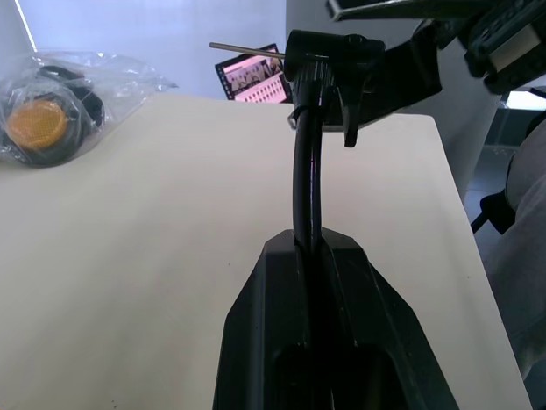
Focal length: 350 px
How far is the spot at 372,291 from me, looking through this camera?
about 6.5 centimetres
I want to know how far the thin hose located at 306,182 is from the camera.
about 8.9 centimetres
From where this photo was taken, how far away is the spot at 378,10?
about 11.3 centimetres
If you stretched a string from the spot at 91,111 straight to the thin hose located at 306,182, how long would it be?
about 42.9 centimetres
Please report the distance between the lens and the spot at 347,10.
about 11.5 centimetres
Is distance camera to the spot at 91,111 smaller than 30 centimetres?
no
